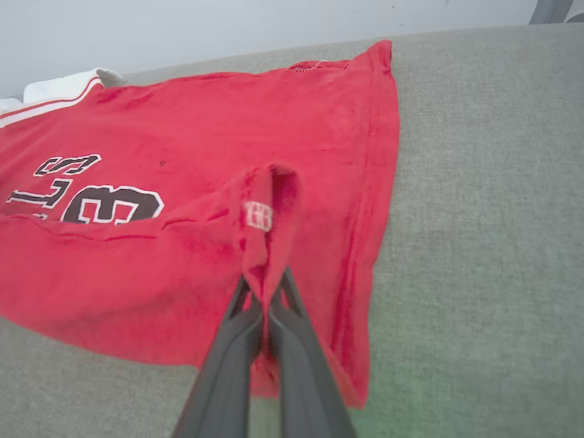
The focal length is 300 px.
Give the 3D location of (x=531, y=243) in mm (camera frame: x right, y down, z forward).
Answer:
(118, 12, 160)

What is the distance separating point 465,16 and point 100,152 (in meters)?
0.48

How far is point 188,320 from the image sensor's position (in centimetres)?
14.2

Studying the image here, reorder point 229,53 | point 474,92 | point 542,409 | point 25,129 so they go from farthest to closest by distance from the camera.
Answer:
point 229,53, point 25,129, point 474,92, point 542,409

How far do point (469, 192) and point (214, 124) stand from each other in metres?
0.17

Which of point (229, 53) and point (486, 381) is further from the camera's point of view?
point (229, 53)

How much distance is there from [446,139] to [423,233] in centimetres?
7.3

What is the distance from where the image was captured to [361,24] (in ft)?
1.43

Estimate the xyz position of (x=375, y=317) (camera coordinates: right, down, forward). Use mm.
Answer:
(40, 47, 151)

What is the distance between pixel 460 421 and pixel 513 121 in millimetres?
178

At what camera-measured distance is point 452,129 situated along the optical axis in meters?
0.21

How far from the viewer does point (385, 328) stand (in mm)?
147

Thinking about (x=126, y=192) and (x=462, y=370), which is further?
(x=126, y=192)

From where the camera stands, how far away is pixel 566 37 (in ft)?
0.83

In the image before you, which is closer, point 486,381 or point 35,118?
point 486,381

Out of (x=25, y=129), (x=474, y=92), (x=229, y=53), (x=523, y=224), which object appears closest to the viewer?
(x=523, y=224)

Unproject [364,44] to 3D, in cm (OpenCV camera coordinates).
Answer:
(6.7, -16.2, 28.7)

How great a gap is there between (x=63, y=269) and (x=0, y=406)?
94 millimetres

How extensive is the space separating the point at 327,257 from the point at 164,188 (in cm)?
11.8

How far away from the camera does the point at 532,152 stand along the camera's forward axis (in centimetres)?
19.0

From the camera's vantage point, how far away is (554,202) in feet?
0.56

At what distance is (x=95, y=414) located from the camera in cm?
14.6

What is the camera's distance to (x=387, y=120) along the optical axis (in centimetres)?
20.6
